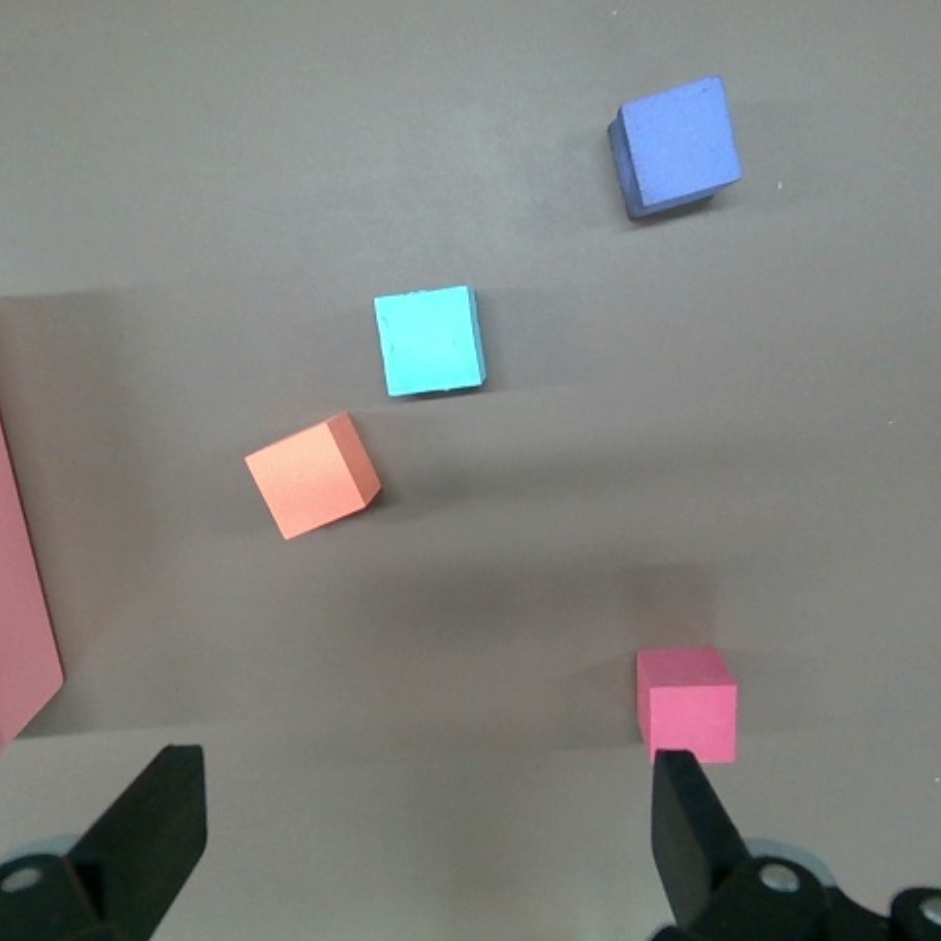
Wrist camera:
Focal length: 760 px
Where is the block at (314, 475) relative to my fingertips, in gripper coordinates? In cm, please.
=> Left: 9.6 cm / up: 3.6 cm / forward: 32.3 cm.
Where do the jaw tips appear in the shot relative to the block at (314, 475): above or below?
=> Below.
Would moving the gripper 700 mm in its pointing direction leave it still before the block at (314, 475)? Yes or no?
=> No.
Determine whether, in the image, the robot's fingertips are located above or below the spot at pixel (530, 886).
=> Above.
